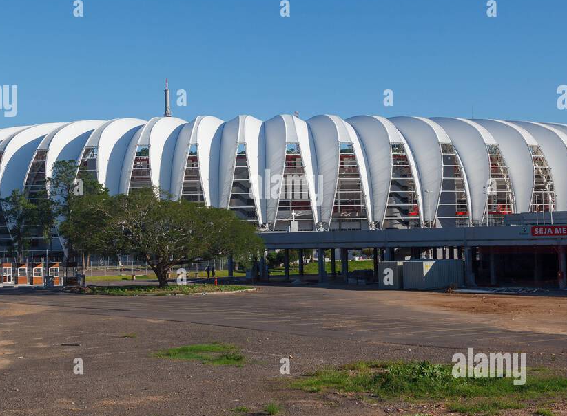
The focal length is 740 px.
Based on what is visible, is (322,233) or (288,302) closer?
(288,302)

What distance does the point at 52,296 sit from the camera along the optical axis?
54860 millimetres

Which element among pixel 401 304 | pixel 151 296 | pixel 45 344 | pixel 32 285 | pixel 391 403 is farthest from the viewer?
pixel 32 285

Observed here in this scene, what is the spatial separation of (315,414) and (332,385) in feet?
10.7

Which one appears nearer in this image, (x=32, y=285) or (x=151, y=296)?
(x=151, y=296)

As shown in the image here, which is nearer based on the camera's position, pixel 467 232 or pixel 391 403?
pixel 391 403

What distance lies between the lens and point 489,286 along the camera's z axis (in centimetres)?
6371

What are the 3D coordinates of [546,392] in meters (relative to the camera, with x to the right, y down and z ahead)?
(5.88, 4.15, 16.35)

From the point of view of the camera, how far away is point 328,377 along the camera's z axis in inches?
742

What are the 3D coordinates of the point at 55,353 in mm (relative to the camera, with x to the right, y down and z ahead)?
(-7658, 4886, 24635)

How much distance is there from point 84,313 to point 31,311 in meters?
3.99

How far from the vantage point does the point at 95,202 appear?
2430 inches

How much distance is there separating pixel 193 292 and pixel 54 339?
92.7ft

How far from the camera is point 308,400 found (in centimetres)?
1629

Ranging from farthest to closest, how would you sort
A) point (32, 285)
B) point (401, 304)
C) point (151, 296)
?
point (32, 285)
point (151, 296)
point (401, 304)

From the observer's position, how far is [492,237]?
204ft

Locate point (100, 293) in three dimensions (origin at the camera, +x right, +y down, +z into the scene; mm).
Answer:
(-14226, 6695, 57006)

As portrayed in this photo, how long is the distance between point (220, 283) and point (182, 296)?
18212mm

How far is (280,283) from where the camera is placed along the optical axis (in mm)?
74446

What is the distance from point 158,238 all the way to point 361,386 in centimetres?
4331

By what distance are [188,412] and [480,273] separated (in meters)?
62.3

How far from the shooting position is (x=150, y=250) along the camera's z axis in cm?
5939

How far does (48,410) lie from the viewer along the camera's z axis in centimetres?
1558
